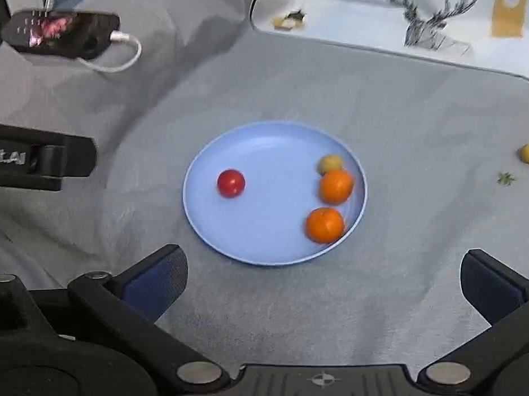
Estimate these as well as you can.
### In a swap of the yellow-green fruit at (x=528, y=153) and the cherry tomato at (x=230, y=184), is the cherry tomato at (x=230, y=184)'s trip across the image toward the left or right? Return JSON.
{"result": "right"}

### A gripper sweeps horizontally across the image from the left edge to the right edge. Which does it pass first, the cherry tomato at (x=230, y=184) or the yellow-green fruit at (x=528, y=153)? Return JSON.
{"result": "the cherry tomato"}

